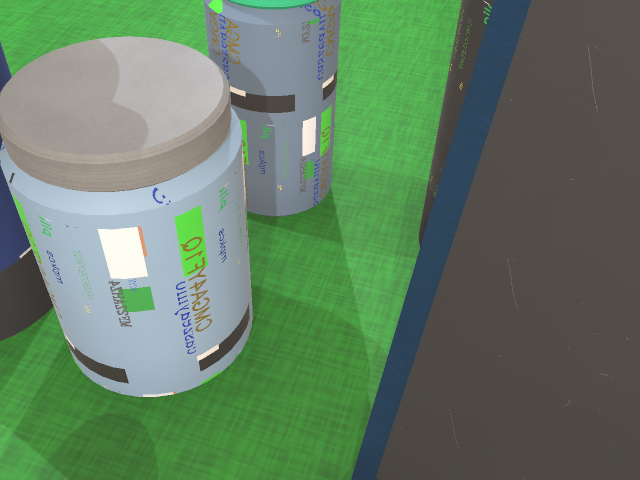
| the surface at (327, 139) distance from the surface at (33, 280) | 6.3 inches |
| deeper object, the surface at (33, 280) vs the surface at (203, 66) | the surface at (33, 280) |
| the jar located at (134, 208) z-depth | 8.5 inches |
